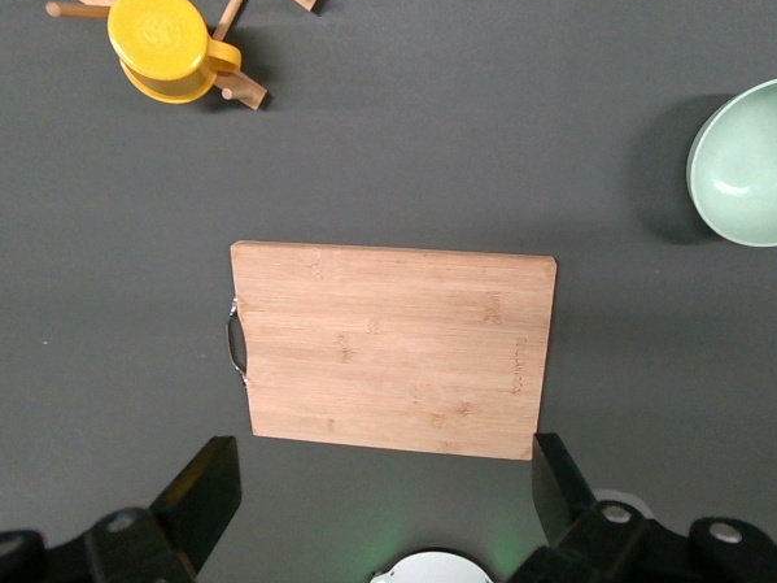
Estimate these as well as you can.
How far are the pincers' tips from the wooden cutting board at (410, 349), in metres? 0.371
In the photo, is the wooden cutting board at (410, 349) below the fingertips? no
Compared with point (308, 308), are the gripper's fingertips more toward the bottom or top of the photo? bottom
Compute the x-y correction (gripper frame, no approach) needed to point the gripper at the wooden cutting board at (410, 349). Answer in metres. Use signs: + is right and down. (0.001, 0.048)
